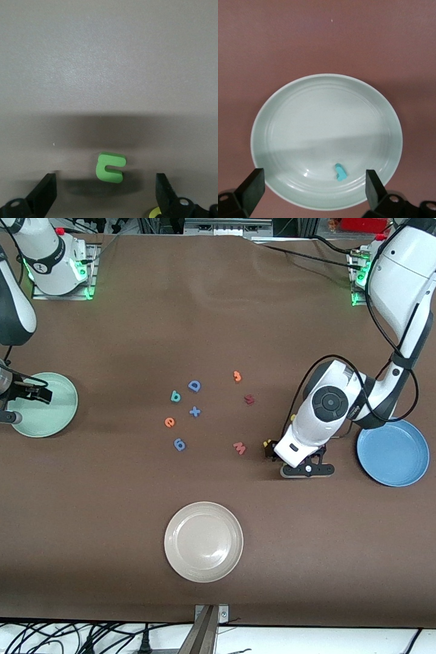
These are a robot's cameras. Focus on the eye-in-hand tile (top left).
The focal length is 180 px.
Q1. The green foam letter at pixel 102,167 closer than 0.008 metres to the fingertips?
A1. nope

